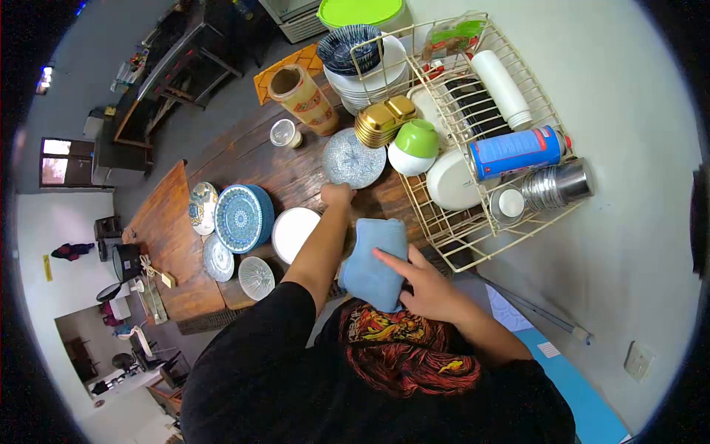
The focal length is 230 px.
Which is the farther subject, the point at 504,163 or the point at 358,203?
the point at 358,203

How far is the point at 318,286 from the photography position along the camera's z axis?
14.90 inches

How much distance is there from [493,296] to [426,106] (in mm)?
1437

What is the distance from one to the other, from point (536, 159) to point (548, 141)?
0.04m

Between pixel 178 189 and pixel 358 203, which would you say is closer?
pixel 358 203

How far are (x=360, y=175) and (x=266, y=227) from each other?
0.35 m

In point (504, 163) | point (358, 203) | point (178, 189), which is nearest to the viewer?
point (504, 163)

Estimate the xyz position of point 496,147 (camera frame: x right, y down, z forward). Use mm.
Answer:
(203, -109, 286)

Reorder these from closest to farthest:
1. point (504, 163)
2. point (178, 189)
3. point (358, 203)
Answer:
point (504, 163) → point (358, 203) → point (178, 189)

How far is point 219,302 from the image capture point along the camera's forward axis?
85.7 centimetres

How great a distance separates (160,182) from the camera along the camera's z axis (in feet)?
2.91

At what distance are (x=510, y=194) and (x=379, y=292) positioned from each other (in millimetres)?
270

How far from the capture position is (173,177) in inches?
33.94

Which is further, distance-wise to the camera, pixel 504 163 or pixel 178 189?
pixel 178 189

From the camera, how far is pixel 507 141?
27.8cm

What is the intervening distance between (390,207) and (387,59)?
1.429ft

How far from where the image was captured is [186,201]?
0.88m

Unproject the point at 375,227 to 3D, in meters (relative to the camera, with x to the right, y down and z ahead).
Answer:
(0.023, 0.011, 0.374)

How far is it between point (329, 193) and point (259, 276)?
460 mm

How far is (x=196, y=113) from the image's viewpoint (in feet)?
5.73

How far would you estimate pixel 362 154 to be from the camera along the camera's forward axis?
702 millimetres

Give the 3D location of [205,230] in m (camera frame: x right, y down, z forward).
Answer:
(-0.669, 0.041, 0.813)

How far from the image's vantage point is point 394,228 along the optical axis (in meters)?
0.36
